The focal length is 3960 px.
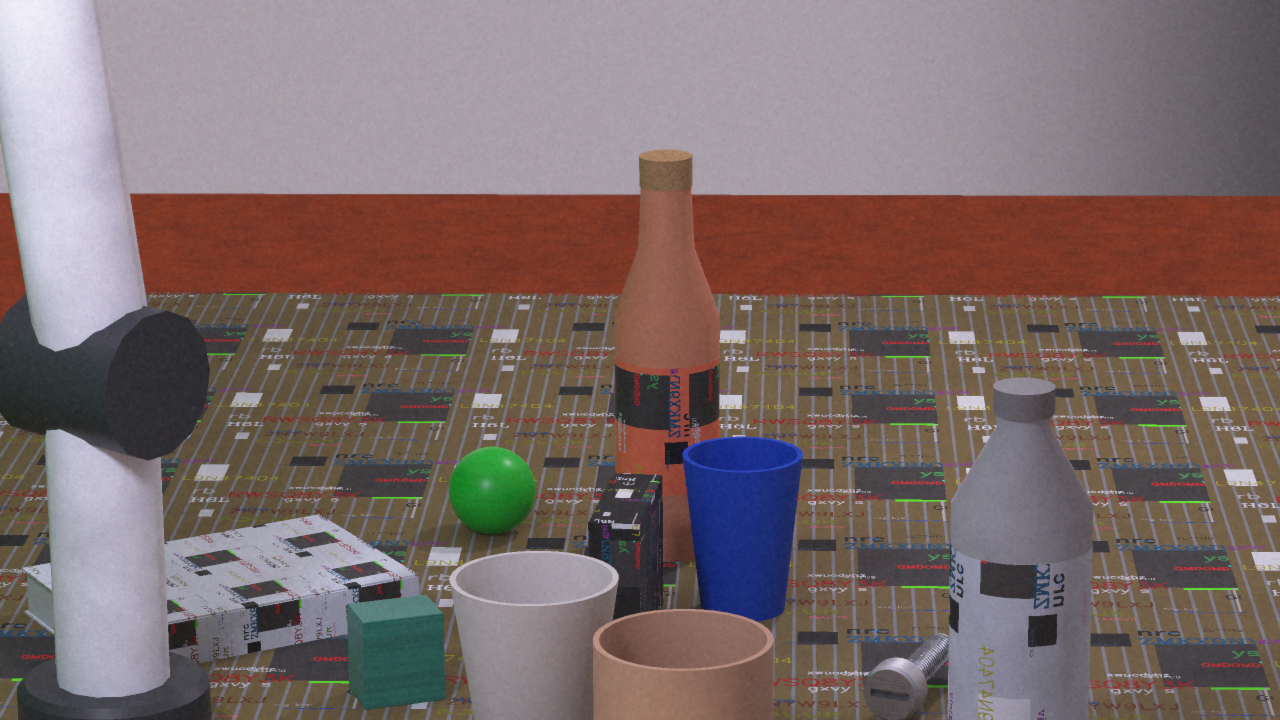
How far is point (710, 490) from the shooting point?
2137 mm

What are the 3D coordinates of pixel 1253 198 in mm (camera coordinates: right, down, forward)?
(1010, -266, 6515)

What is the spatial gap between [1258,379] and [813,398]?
0.297 metres

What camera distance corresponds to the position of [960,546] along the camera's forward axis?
1.908m

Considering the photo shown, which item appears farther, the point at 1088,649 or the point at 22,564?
the point at 22,564

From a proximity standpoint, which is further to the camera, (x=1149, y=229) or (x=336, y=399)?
(x=1149, y=229)

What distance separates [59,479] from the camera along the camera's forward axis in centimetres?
193.6

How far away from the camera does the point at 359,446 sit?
8.136ft

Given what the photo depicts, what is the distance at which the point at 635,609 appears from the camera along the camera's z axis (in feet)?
6.895

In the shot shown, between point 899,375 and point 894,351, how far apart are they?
0.058 meters

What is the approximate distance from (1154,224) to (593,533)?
4.352 metres

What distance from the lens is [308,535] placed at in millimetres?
2229

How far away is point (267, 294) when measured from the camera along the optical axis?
283.7 centimetres

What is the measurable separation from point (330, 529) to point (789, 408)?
1.379 ft

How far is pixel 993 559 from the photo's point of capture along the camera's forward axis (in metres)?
1.893

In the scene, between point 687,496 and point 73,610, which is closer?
point 73,610

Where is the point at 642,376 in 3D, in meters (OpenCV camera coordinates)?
(0.001, 0.009, 2.233)
